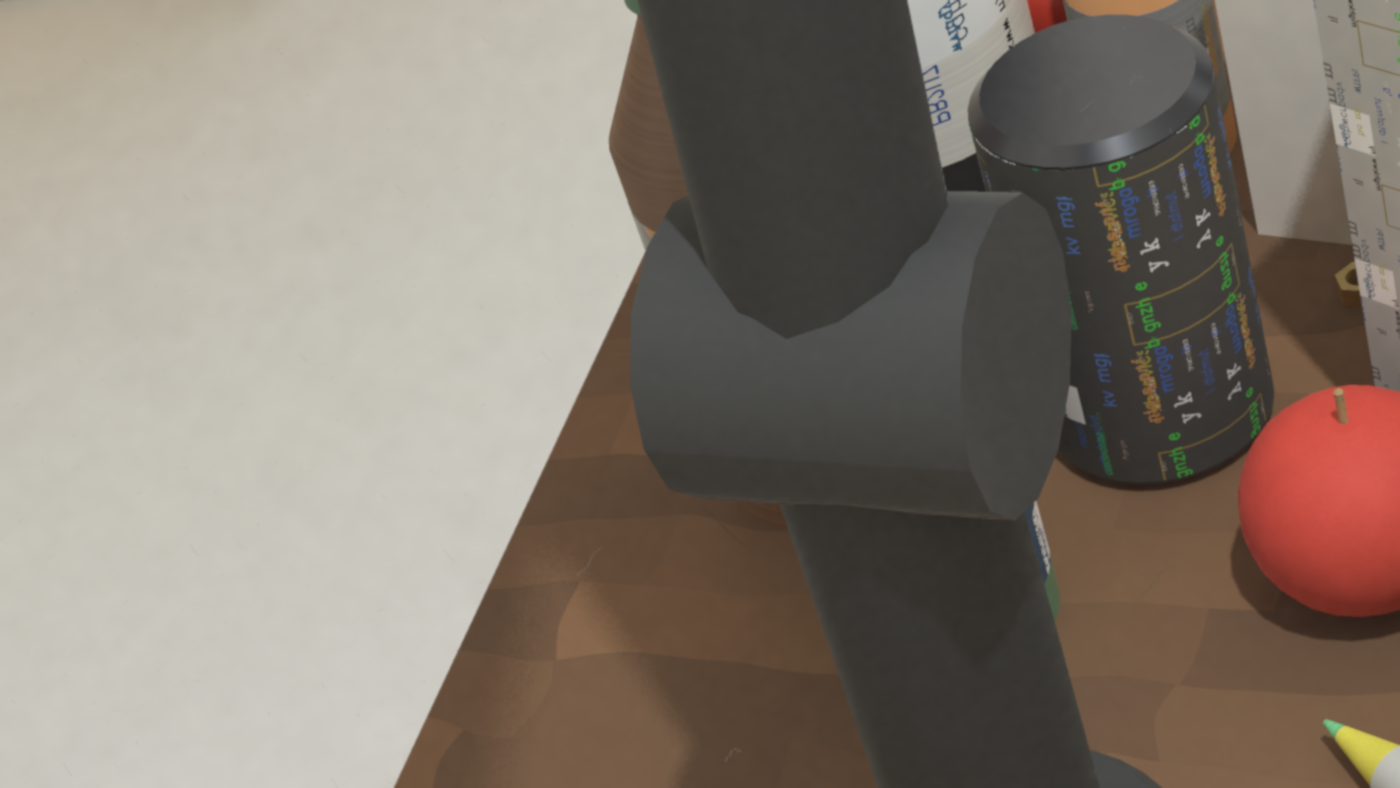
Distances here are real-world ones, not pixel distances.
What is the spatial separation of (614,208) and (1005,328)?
1572 millimetres

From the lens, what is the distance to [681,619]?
0.823 metres

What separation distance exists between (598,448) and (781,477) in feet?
1.094

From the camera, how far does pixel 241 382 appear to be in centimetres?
207.6

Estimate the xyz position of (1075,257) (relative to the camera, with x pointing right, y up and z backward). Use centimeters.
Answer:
(10.0, 3.6, -75.8)

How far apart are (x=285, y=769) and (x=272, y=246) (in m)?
0.566

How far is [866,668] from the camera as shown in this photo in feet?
1.988

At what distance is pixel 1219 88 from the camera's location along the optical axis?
0.903 m

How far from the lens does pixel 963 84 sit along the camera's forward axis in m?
0.871

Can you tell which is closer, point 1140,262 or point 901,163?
point 901,163

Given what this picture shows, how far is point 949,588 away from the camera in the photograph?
585 mm

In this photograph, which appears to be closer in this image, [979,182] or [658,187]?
[658,187]

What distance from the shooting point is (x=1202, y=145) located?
2.449 ft

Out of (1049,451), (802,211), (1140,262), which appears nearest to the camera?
(802,211)

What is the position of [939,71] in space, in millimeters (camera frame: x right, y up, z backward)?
(73, 98, -865)

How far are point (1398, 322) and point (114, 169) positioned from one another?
1729 mm

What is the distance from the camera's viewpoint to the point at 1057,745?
2.057 feet

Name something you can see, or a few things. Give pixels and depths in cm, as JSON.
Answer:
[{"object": "can", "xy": [1135, 240], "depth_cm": 75.1}]
